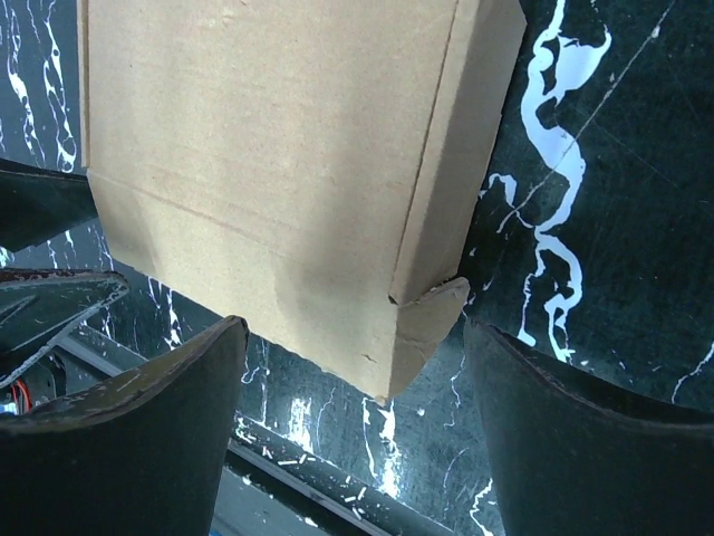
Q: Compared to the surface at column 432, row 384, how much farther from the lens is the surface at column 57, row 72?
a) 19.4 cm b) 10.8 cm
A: b) 10.8 cm
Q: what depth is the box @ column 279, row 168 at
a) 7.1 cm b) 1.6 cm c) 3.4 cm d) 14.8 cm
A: d) 14.8 cm
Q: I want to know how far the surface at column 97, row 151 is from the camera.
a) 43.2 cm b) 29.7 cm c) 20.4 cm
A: c) 20.4 cm
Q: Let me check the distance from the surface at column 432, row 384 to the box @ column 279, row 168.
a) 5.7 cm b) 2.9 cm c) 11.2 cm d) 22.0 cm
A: c) 11.2 cm
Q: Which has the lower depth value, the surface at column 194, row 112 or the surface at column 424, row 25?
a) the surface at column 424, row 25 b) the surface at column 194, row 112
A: a) the surface at column 424, row 25
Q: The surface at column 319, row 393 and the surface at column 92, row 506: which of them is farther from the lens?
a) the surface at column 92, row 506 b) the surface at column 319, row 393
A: b) the surface at column 319, row 393
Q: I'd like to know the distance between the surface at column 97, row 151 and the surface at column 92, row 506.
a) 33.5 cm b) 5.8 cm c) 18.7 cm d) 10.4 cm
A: c) 18.7 cm
